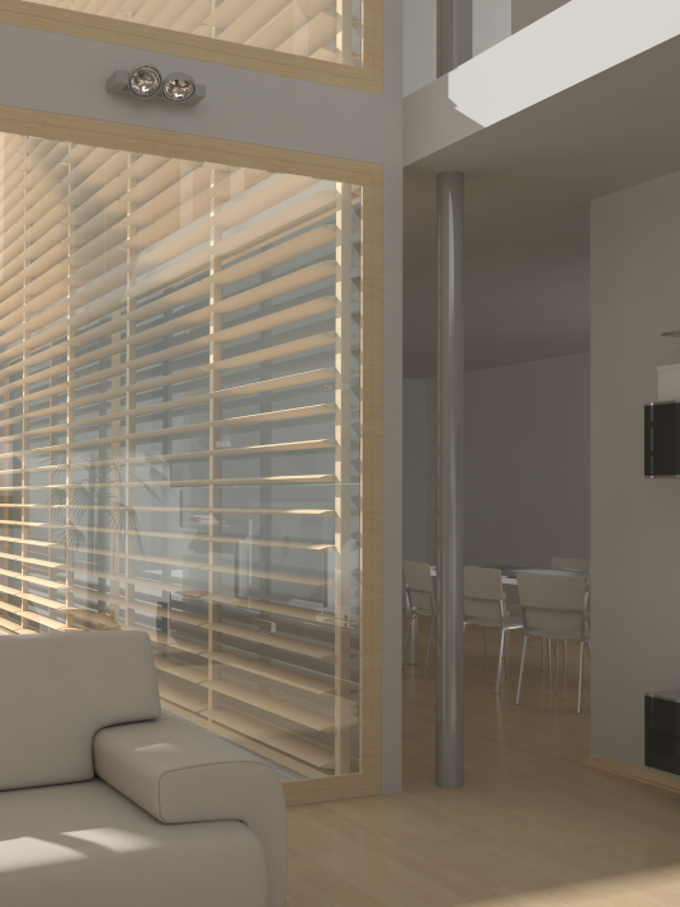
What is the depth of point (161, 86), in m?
4.242
